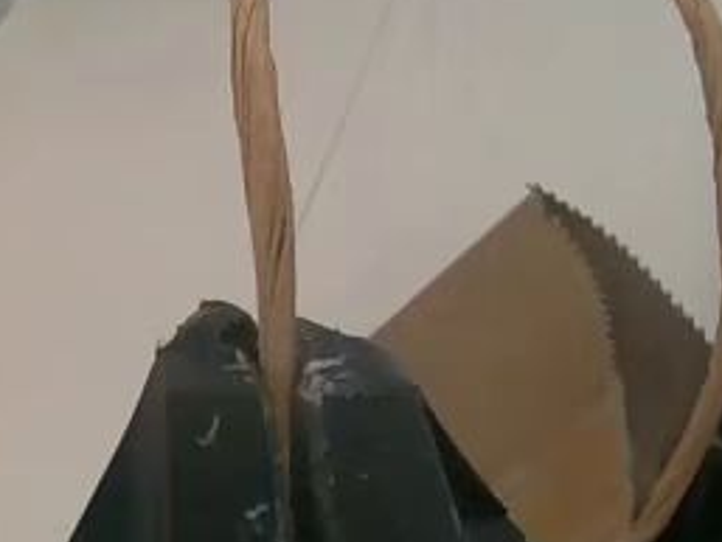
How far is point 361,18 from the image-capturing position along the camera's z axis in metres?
0.54

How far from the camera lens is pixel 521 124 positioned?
1.466 ft

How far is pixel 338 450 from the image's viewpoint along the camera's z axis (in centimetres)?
7.1

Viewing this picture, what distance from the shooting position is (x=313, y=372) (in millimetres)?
79

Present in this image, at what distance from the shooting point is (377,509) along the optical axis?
0.220 ft

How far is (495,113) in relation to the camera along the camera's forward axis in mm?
457

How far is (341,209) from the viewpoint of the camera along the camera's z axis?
16.89 inches

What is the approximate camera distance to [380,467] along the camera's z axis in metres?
0.07

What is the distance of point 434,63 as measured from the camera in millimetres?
496
